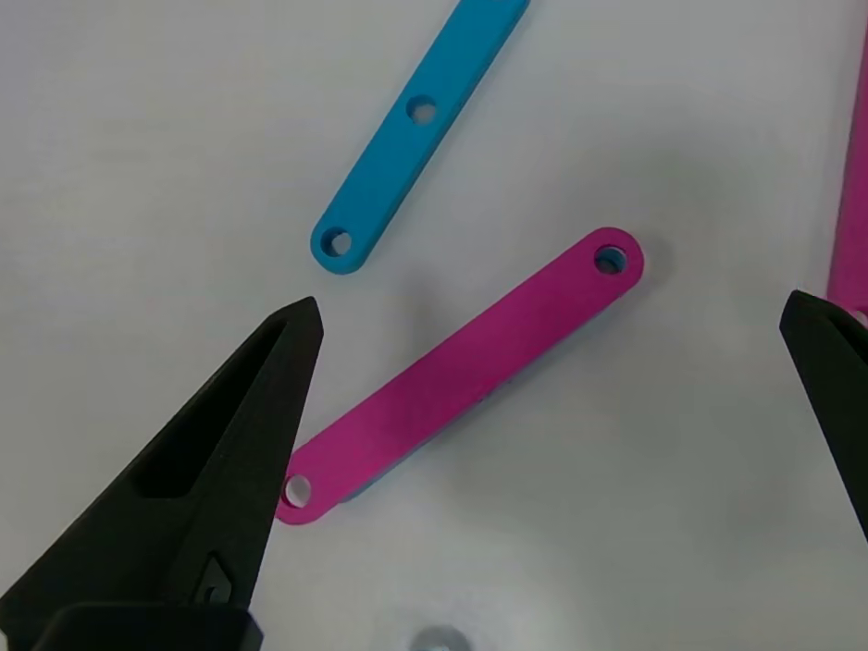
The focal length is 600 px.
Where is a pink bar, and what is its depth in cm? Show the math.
Pixel: (347, 456)
Edges: (434, 349), (475, 404)
Size in the image = sqrt((475 - 434)^2 + (404 - 349)^2) = 69 px
Physical size: about 2.0 cm
Depth = focal length * physical size / size in the image = 600 * 2.0 / 69 = 17.4 cm
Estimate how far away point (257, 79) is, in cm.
20.9
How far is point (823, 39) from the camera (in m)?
0.187
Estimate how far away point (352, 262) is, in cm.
18.9
